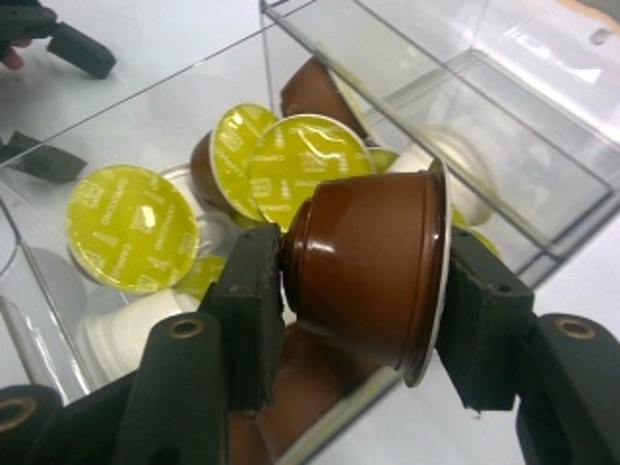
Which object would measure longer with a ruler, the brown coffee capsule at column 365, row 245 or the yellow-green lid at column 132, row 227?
The yellow-green lid
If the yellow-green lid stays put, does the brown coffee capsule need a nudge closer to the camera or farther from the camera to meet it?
Farther
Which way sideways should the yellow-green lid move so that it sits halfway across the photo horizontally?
Right
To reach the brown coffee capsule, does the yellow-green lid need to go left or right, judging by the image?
Right
